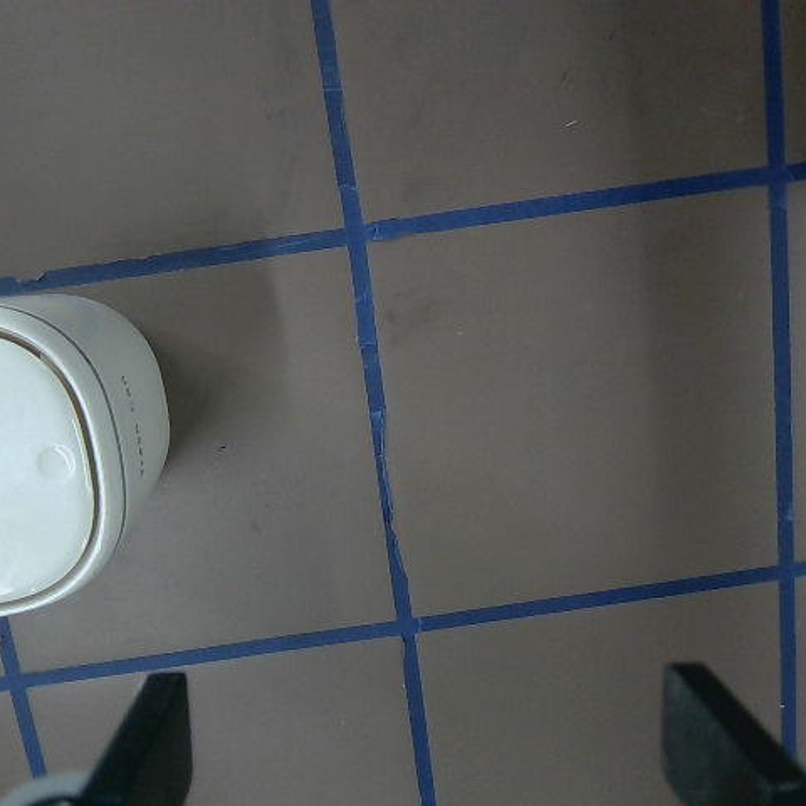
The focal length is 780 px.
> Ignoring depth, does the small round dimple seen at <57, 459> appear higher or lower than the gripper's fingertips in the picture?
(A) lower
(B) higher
B
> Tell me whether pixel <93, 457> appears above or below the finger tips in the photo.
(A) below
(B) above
B
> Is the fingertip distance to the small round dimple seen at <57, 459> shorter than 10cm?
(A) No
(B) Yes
A
